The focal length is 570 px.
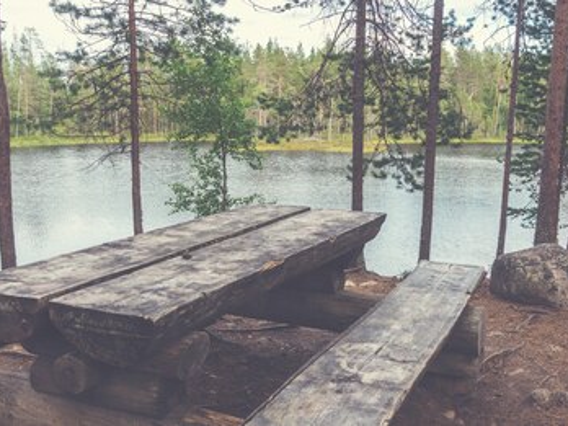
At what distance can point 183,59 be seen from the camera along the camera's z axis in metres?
16.8

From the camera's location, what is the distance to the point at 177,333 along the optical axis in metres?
2.74

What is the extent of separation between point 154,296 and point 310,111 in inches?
406

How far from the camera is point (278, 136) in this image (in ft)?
47.7

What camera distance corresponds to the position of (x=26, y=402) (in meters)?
3.14

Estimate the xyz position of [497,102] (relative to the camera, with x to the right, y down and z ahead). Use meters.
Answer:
(29.54, -15.41, 79.44)

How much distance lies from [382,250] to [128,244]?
20.0m

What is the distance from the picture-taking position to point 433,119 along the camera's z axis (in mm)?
12327

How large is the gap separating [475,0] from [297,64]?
192ft

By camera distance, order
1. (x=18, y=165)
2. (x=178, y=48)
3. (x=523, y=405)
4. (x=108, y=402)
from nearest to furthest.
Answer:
(x=108, y=402) < (x=523, y=405) < (x=178, y=48) < (x=18, y=165)

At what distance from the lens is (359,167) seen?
11.8 m

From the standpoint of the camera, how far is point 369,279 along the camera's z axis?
1057cm

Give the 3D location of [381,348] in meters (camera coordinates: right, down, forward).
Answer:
(0.56, 0.78, 3.27)

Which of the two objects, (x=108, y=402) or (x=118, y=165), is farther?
(x=118, y=165)

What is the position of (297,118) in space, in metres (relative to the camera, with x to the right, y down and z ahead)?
(0.31, -2.18, 13.06)

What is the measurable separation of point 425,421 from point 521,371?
161cm

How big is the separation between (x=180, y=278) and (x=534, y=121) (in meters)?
21.1

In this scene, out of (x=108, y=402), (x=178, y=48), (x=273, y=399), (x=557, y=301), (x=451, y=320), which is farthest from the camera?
(x=178, y=48)

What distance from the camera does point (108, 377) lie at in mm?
3042

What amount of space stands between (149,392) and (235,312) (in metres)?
2.46

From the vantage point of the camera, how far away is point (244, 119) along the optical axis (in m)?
19.0

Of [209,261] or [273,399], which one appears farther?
[209,261]

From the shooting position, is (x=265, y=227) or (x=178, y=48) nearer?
(x=265, y=227)
